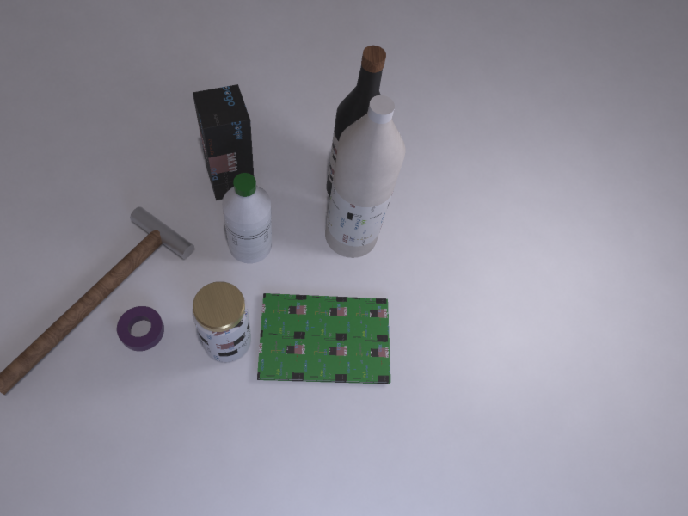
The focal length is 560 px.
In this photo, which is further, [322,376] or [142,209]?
[142,209]

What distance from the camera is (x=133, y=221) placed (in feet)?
2.905

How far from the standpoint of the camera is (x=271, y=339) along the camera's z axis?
827 mm

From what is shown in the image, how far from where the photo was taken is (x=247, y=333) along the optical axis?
76.8 centimetres

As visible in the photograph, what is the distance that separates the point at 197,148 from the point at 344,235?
1.071ft

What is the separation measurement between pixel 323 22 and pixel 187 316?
684mm

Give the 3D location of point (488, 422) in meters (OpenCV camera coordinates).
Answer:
(0.210, 0.240, 0.815)

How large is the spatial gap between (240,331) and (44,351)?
286 mm

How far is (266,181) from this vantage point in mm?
964

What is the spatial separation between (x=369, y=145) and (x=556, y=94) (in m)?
0.631

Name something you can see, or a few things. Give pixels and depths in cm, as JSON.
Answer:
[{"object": "box", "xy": [224, 136], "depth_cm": 80.1}, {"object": "bottle", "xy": [364, 180], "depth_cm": 72.0}, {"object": "hammer", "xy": [96, 294], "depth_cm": 81.5}]

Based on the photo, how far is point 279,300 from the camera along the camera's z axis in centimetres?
85.6

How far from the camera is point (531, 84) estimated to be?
113.8 cm

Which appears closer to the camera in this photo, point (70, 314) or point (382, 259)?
point (70, 314)

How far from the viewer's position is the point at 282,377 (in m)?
0.802

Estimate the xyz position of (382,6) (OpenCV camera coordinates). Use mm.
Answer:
(82, -539, 1197)

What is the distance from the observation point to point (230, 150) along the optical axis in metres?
0.835

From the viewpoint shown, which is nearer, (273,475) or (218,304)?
(218,304)
